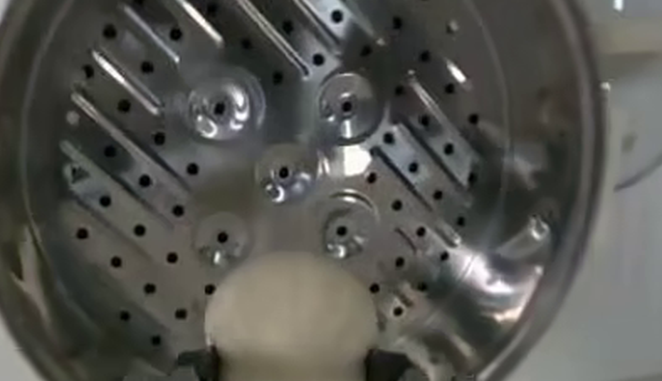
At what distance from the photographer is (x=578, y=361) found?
1.983 ft

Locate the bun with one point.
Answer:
(288, 328)

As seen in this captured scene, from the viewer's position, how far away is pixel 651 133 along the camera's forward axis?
560 millimetres

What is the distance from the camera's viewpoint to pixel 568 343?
0.595 metres

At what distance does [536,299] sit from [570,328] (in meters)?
0.340

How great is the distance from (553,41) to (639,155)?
13.75 inches

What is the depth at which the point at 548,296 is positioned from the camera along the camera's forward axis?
0.956 feet

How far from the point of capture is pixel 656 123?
1.833 feet

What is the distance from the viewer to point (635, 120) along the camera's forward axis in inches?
21.70

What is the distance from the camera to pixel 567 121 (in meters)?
0.284

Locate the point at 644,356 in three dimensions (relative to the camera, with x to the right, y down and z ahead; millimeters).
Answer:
(340, 183, 630)

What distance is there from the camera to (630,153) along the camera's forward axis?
55.9 centimetres

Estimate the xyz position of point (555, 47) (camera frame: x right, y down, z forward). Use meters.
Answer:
(0.102, -0.065, 0.272)

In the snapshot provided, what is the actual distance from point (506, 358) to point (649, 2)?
38.9cm
